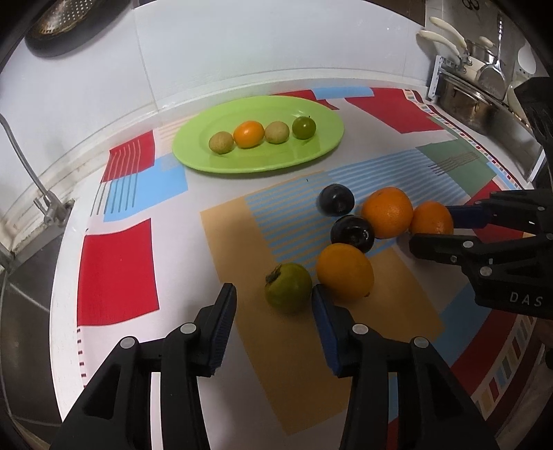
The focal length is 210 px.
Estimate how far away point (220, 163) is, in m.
0.194
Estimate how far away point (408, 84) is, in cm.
37.3
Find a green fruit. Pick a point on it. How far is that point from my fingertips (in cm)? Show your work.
Where the fingertips would meet: pixel (273, 290), depth ≈ 13.1 cm
Green fruit: pixel (289, 293), depth ≈ 11.2 cm
Ahead = object depth - fingertip depth = 11.2 - 13.1 = -1.9 cm
Right of the fingertips ≈ 0.8 cm
Down from the fingertips ≈ -0.3 cm
Straight-line distance = √(ahead² + right² + down²) = √((-1.9)² + 0.8² + (-0.3)²) = 2.1 cm
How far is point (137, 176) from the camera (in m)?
0.226
